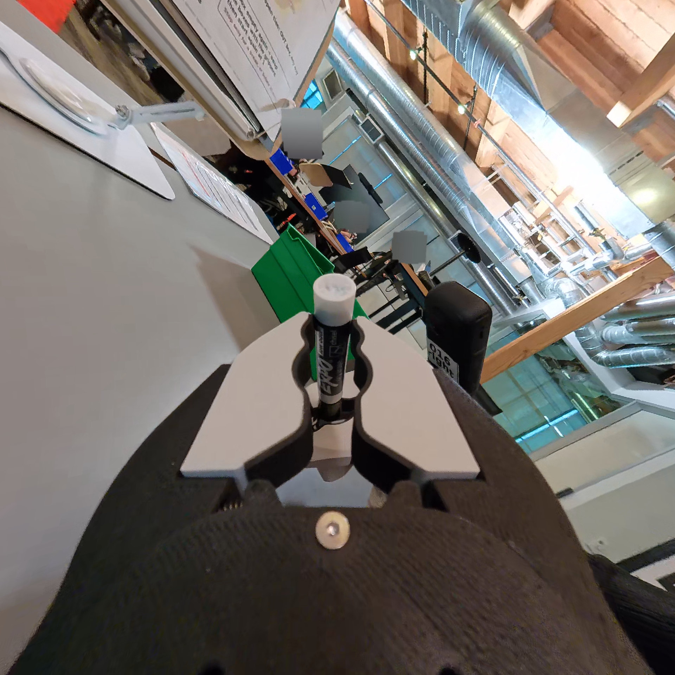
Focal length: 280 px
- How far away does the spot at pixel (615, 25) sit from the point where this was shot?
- Approximately 2.23 m.
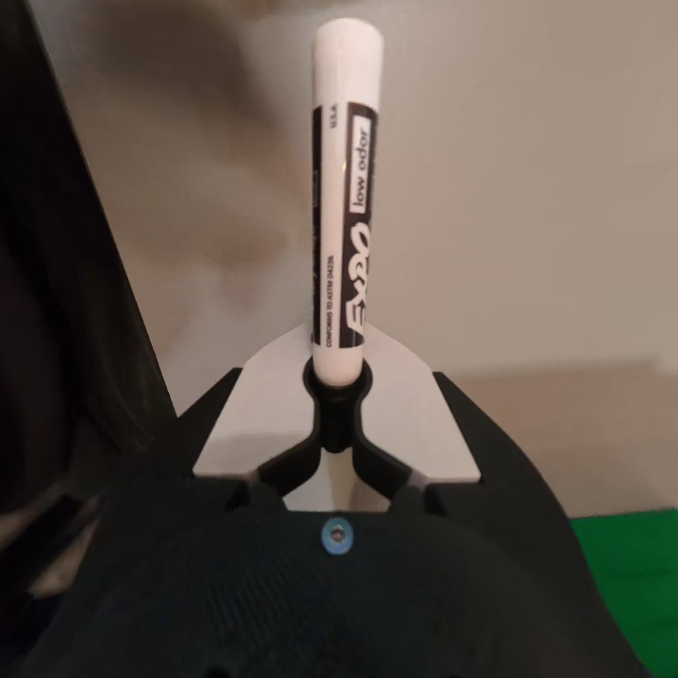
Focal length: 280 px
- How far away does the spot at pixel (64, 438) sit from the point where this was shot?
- Approximately 0.24 m.
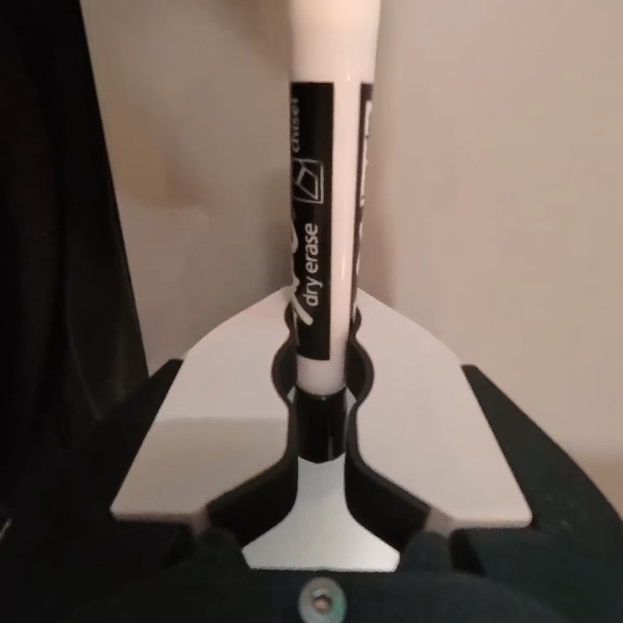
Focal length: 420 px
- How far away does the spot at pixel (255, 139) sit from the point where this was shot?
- Approximately 0.14 m.
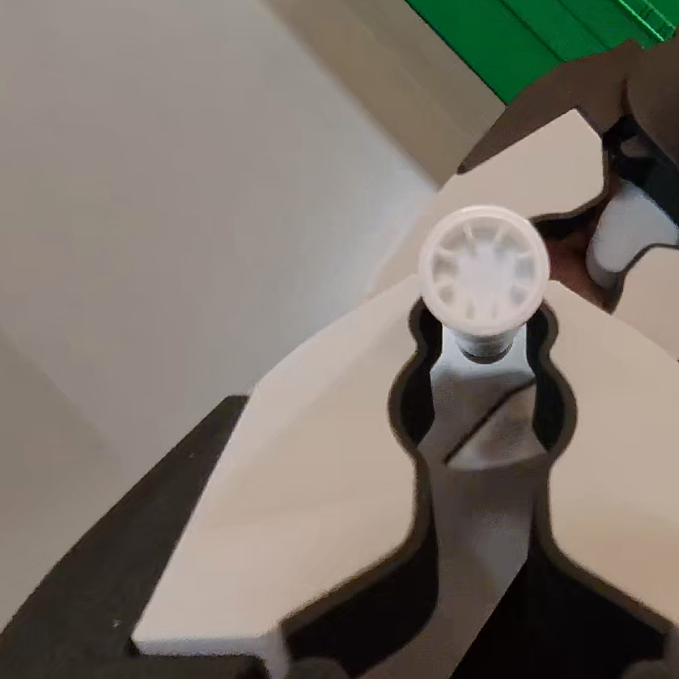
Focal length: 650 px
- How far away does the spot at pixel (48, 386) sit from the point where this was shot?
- Approximately 0.20 m.
